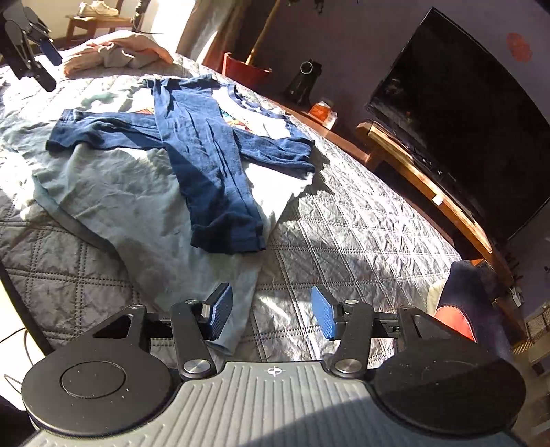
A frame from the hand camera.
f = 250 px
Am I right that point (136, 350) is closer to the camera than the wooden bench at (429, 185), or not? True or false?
true
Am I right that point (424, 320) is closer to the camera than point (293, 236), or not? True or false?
true
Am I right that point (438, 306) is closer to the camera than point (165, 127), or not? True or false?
true
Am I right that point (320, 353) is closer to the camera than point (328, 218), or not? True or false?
true
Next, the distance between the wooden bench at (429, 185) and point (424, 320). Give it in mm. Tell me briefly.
About 1062 mm.
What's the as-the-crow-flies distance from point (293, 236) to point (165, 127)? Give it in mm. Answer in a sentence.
They're about 243 mm apart.
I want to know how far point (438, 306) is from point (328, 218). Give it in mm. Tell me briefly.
About 207 mm apart.
